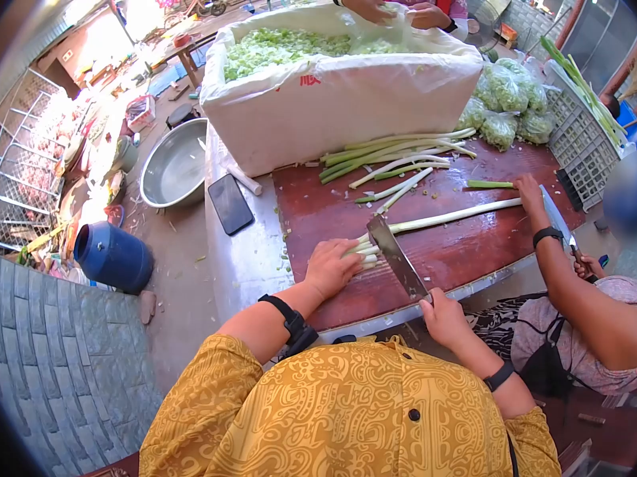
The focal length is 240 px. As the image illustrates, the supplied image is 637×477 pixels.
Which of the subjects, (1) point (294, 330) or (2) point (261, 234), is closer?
(1) point (294, 330)

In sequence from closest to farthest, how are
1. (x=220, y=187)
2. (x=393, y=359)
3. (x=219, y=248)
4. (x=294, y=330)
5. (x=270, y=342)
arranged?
1. (x=393, y=359)
2. (x=270, y=342)
3. (x=294, y=330)
4. (x=219, y=248)
5. (x=220, y=187)

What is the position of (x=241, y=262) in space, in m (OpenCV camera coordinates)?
(-0.171, 0.052, 0.522)

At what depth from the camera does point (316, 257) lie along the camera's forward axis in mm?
468

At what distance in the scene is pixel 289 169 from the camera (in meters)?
0.59

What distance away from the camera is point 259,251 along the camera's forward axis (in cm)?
53.0

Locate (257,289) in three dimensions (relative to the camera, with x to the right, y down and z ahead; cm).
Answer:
(-13.0, 10.9, 50.2)

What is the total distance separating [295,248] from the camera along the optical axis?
1.711 feet

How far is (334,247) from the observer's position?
46.3cm

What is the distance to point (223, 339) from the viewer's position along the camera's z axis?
269 millimetres

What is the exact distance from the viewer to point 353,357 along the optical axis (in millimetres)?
219

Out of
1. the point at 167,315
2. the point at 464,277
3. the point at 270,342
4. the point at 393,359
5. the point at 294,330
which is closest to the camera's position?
the point at 393,359

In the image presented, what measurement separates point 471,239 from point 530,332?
11.99 inches

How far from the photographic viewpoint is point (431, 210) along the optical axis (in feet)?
1.72

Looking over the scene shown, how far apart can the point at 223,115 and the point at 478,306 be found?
56.96 inches

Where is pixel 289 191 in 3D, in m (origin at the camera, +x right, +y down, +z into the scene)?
(-0.069, -0.112, 0.569)

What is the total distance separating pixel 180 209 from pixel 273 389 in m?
1.67

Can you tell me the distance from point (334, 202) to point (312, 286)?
0.21 meters

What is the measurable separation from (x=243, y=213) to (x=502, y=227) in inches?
25.39

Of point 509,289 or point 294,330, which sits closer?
point 294,330

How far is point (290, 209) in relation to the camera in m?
0.55

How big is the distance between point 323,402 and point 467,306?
4.346 feet

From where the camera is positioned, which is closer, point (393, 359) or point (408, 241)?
point (393, 359)
